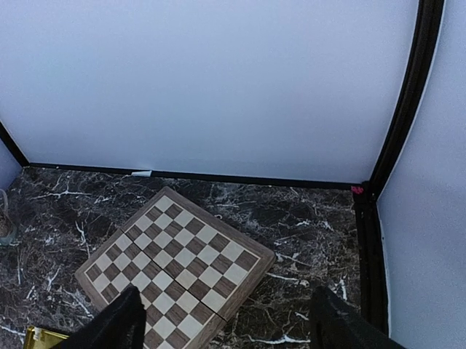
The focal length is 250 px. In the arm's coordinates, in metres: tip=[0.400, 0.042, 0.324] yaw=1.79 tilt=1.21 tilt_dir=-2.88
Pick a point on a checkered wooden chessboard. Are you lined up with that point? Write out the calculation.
Checkered wooden chessboard: at (193, 267)
Going straight down, the gripper lands: below the picture
Gap right in the picture ~ -0.093 m
Gap up in the picture ~ 0.142 m
Picture right, in the arm's axes = (cos(yaw), sin(yaw)) = (cos(1.79), sin(1.79)) = (-0.217, 0.976)
Picture up, in the arm's axes = (-sin(yaw), cos(yaw)) = (-0.976, -0.217)
Move = gap right * picture right + gap up * picture up = -0.093 * (-0.217, 0.976) + 0.142 * (-0.976, -0.217) = (-0.118, -0.122) m
Target = tip + move = (0.400, 0.042) + (-0.118, -0.122) = (0.282, -0.080) m
Length of the move = sqrt((-0.118)**2 + (-0.122)**2) = 0.170 m
Lined up (within 0.02 m)? 0.170 >= 0.02, so no
